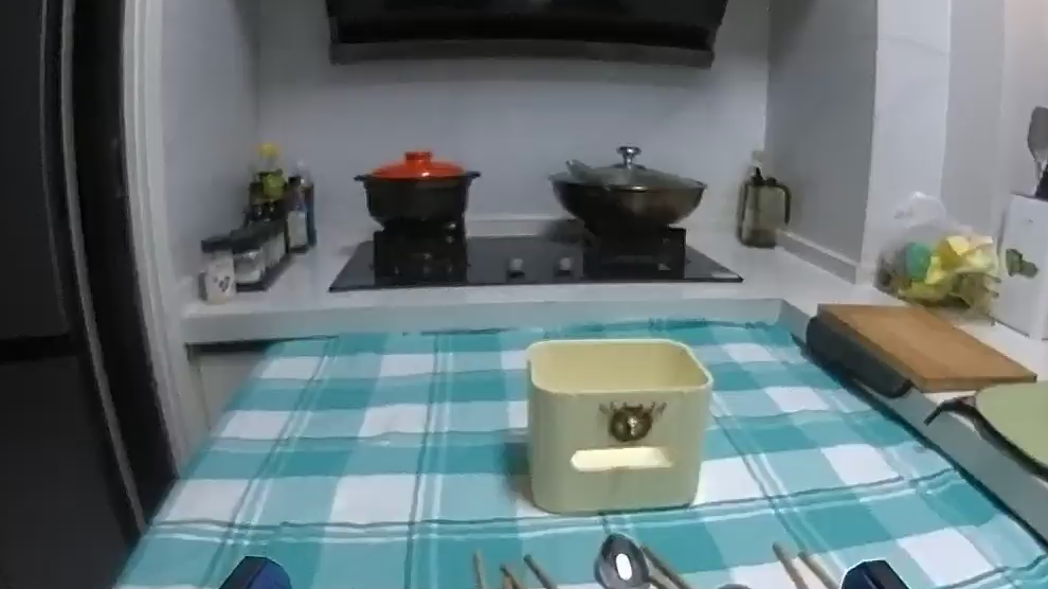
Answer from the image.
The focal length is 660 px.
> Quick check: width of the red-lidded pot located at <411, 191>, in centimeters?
20 cm.
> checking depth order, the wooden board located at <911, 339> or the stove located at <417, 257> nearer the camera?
The wooden board.
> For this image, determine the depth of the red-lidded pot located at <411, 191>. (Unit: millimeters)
1160 mm.
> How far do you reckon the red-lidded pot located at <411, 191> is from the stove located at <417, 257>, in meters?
0.13 m.
